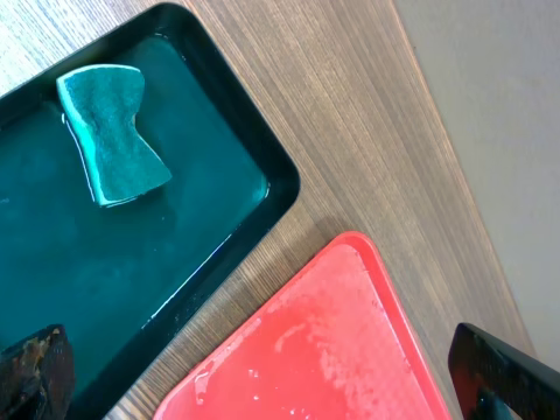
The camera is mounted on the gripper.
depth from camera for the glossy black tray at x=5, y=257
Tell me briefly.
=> The glossy black tray at x=5, y=257 sits about 0.236 m away.
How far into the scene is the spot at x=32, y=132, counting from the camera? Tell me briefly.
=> I'd say 0.245 m.
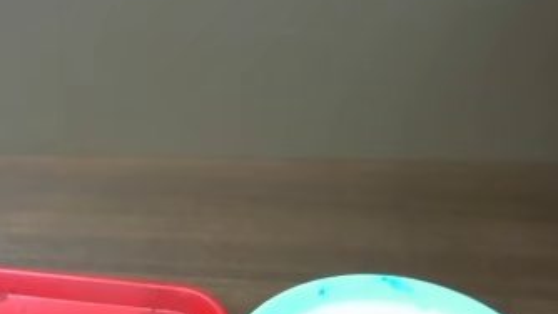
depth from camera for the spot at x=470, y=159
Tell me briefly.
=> The spot at x=470, y=159 sits about 0.622 m away.
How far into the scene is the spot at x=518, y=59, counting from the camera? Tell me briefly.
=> I'd say 0.569 m.
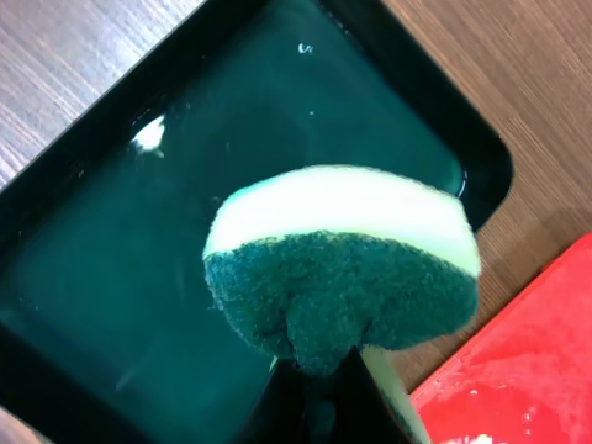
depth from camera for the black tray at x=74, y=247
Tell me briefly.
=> The black tray at x=74, y=247 sits about 0.222 m away.
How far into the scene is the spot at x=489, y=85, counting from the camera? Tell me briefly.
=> I'd say 0.264 m.
